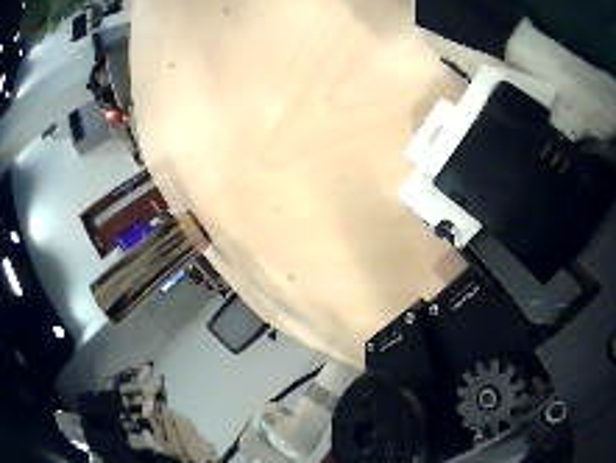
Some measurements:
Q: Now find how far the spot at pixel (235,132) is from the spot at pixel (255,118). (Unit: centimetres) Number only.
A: 3.0
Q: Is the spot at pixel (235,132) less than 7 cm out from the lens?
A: No.
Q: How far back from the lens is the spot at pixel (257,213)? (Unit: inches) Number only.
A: 7.6
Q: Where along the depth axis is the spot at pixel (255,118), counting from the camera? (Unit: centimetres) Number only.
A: 11.4
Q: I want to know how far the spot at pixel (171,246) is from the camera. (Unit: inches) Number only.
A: 15.8
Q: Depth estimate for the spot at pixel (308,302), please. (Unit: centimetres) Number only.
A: 27.7
